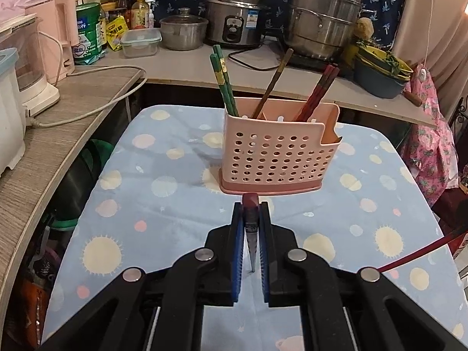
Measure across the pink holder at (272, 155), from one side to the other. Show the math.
Physical size ≈ 16.0 cm
Edge pixels: (278, 194), (283, 99)
Size in the image = √((283 − 278)² + (194 − 99)²) = 95 px
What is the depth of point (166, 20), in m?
0.746
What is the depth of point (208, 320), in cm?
22.4
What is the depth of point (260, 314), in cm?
23.9
